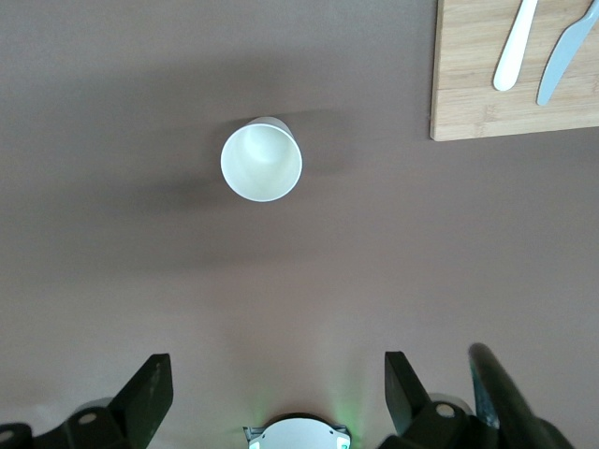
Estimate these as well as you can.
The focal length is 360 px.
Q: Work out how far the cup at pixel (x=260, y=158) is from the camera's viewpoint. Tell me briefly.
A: Roughly 41.9 centimeters.
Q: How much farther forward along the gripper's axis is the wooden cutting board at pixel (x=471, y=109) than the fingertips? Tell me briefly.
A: 23.4 centimeters more.
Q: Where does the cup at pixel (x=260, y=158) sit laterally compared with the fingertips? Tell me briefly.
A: 3.4 centimeters to the left, more or less.
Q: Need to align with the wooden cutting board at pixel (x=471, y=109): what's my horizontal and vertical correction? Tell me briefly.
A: 19.2 centimeters to the right and 15.6 centimeters up.
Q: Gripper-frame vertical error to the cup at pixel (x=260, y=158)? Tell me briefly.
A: Roughly 10.7 centimeters up.
